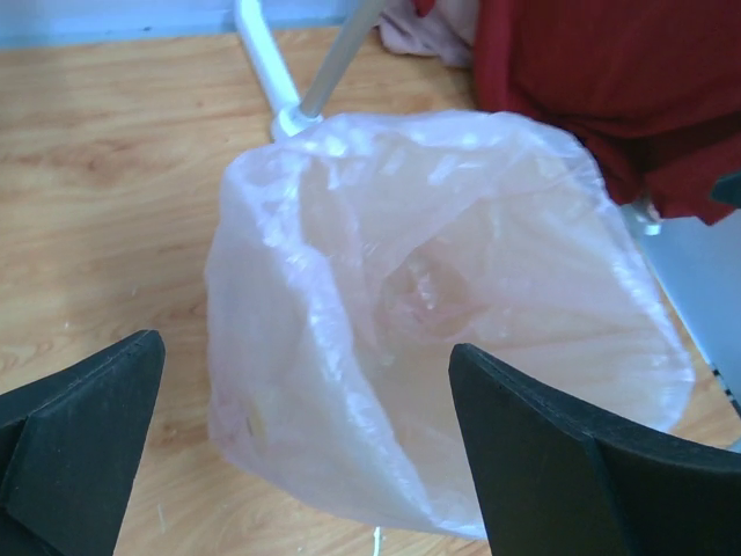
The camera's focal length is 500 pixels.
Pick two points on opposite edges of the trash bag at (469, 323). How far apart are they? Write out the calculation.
True size ≈ 27.4 cm
Endpoints: (208, 330), (668, 319)
Size in pixels = √((668 − 208)² + (330 − 319)²) = 460 px
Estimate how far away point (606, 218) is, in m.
0.304
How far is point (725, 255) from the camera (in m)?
0.687
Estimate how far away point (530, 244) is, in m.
0.334
